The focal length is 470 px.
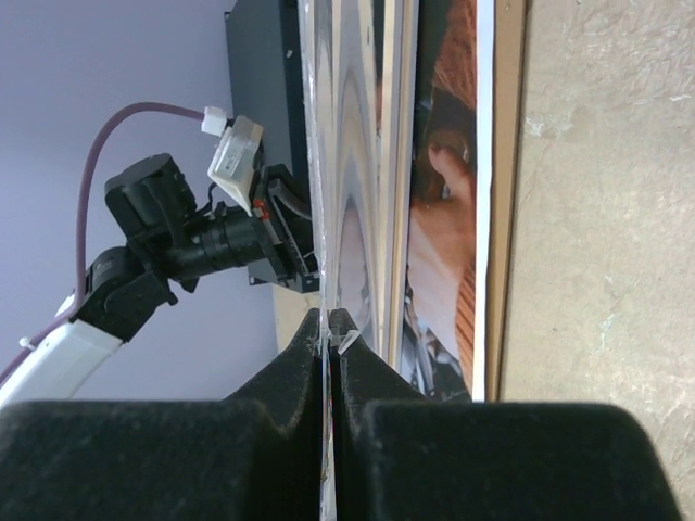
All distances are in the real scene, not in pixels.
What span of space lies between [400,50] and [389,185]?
0.110 m

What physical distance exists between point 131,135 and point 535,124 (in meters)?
0.703

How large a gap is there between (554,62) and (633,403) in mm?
201

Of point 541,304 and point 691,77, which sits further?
point 541,304

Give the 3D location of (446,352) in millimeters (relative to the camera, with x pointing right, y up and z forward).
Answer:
(84, -78, 403)

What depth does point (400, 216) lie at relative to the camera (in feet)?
1.423

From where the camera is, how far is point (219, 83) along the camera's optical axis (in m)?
0.843

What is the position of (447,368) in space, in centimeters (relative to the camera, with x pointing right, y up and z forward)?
(8.5, -9.2, 40.3)

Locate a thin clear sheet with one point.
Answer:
[357,163]

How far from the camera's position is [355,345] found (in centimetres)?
10.7

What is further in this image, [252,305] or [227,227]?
[252,305]

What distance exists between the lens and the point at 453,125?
36.6 centimetres

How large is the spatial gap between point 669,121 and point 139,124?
2.554 ft

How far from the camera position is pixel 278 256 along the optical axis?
1.419 feet

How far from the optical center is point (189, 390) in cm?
88.1

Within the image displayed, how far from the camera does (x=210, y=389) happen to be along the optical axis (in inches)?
35.37

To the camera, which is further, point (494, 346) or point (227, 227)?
point (227, 227)

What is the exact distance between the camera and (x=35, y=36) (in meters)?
0.722
